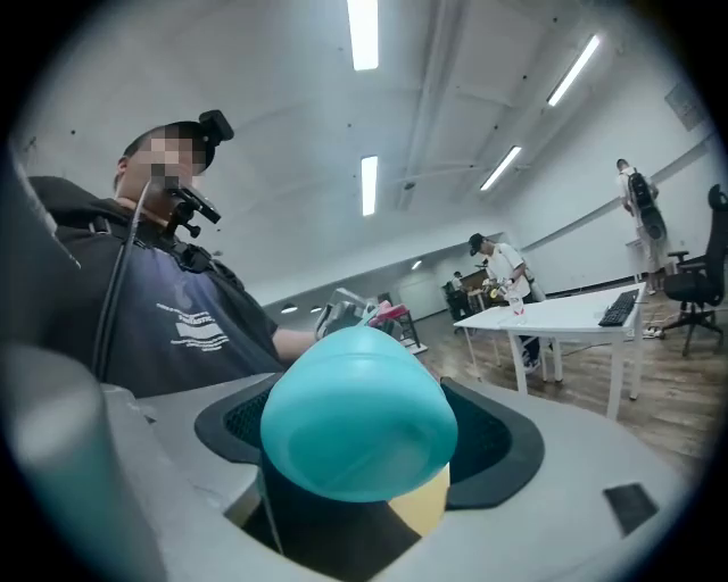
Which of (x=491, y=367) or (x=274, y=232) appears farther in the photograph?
(x=274, y=232)

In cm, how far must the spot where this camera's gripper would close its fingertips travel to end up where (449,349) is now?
394.8

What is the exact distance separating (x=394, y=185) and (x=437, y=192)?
1.35 meters

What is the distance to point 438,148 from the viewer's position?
2.62m

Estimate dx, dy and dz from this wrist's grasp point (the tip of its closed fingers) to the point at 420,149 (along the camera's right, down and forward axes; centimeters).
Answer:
(104.0, -258.1, 237.2)

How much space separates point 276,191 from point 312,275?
219.9 cm

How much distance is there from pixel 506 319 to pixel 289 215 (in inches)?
170.18

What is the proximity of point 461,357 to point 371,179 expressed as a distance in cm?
328.5

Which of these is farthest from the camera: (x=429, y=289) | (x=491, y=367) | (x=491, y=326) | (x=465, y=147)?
(x=429, y=289)

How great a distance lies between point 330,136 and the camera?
2180 millimetres

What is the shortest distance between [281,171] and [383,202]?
8.110 feet

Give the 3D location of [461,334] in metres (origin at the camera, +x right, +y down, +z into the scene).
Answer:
(2.563, 1.141, 4.040)

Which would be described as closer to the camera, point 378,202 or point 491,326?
point 491,326

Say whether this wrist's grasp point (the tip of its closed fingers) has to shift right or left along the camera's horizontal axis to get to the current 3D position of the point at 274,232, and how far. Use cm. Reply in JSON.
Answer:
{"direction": "left", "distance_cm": 222.9}

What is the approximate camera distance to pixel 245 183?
2.49 meters

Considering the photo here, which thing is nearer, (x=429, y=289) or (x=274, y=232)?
(x=274, y=232)

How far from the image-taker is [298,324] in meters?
6.70

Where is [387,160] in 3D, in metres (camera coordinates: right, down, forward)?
(0.488, -2.554, 2.890)

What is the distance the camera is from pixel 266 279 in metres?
4.43

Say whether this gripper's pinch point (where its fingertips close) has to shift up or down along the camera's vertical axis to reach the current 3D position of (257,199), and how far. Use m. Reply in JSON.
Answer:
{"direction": "up", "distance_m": 1.918}

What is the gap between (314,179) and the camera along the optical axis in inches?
117.08

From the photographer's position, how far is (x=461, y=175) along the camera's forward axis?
3444mm

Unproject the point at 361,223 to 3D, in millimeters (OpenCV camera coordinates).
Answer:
(-34, -1810, 4429)

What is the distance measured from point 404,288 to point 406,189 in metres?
4.51

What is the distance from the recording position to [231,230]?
3.33 m

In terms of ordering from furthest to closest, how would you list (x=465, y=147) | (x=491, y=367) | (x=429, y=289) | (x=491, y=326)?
1. (x=429, y=289)
2. (x=465, y=147)
3. (x=491, y=367)
4. (x=491, y=326)

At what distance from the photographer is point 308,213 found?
149.77 inches
